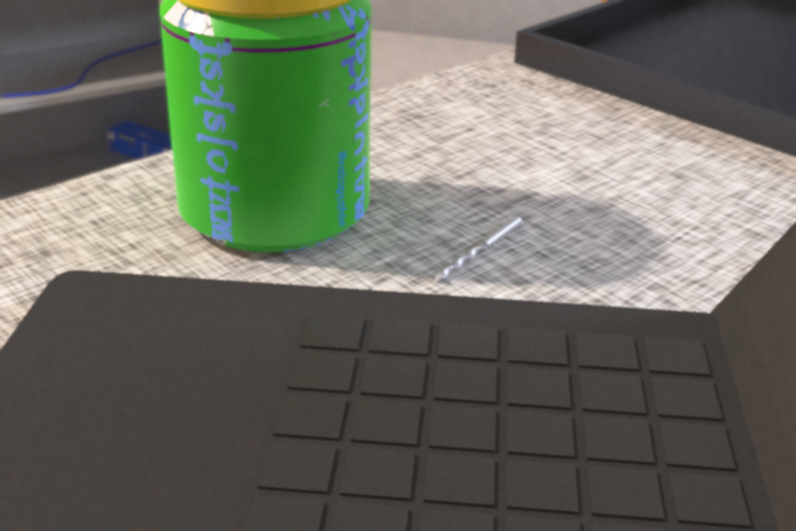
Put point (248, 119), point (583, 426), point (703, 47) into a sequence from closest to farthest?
point (583, 426)
point (248, 119)
point (703, 47)

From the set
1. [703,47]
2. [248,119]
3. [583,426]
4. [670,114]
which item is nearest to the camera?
[583,426]

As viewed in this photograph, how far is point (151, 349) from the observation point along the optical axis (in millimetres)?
295

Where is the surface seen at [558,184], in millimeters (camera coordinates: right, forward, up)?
(62, 416, 31)

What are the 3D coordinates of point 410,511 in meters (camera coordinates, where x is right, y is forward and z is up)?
(0.003, 0.243, -0.055)

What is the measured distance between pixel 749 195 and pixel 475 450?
0.666 feet

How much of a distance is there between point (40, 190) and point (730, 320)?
0.250m

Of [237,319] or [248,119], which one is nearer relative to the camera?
[237,319]

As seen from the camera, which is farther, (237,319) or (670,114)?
(670,114)

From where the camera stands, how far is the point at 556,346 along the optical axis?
0.299m

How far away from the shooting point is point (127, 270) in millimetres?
354

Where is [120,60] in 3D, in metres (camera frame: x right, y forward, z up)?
(-0.423, 1.650, 0.313)

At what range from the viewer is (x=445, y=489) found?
248 millimetres

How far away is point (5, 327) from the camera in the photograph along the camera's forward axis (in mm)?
324

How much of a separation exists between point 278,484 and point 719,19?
439 mm

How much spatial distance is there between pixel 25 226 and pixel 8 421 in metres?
0.128

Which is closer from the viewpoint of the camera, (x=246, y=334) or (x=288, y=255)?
(x=246, y=334)

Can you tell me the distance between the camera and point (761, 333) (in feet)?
0.943

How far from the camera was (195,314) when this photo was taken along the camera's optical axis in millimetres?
311

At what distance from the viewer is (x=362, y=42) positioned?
345 mm

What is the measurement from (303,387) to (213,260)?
9.4 cm

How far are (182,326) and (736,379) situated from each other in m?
0.153

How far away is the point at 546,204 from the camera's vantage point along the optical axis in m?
0.402
